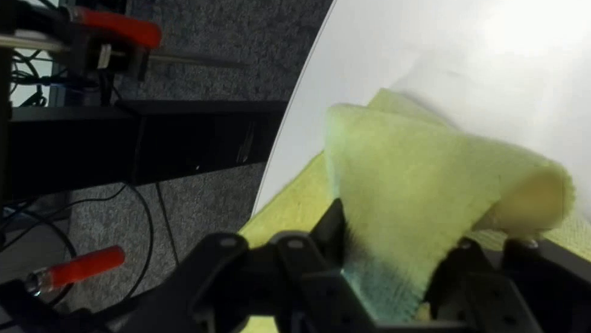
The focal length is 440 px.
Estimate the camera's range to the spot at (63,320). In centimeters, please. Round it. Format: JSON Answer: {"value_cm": 34}
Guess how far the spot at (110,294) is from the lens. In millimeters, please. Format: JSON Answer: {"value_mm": 1583}
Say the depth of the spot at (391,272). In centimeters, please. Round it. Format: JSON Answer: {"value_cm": 14}
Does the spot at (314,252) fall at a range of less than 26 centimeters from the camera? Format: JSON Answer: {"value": true}
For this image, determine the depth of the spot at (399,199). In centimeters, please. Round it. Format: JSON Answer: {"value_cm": 14}
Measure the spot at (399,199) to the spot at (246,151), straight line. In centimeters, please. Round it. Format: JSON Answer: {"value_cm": 48}
